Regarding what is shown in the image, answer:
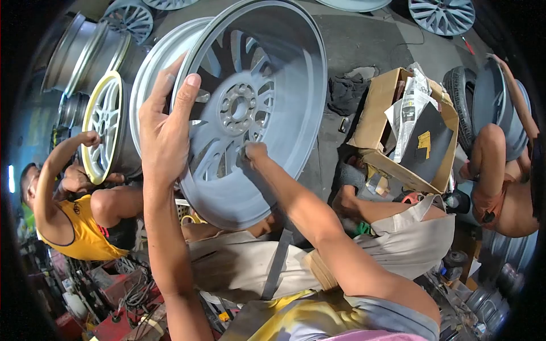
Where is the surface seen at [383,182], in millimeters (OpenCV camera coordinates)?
(445, 19, 642)

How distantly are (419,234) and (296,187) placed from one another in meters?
0.290

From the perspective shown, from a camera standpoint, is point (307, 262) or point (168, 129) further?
point (307, 262)

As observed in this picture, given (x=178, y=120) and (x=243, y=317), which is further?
(x=243, y=317)

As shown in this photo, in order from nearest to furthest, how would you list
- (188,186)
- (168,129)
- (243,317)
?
(168,129) → (188,186) → (243,317)

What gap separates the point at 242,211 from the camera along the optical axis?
421mm

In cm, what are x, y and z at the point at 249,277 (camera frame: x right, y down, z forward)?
(-6.3, 22.1, 33.6)

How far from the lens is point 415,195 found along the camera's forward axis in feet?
1.889

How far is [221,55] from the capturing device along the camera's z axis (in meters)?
0.336

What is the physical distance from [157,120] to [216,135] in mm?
293

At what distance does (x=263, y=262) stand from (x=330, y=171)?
0.468 metres

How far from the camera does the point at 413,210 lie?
292mm

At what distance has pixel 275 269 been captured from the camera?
1.101 ft

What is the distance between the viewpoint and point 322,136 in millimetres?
679

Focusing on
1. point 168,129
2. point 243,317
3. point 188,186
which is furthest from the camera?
point 243,317

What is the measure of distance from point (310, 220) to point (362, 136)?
0.361 meters

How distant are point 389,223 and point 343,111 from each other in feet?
1.553

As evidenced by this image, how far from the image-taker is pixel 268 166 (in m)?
0.426

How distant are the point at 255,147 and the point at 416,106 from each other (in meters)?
0.553

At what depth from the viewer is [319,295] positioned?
31.7 centimetres

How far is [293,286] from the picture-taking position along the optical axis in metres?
0.330

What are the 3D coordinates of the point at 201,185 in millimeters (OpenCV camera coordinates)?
(-209, 22, 446)

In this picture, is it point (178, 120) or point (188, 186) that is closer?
point (178, 120)
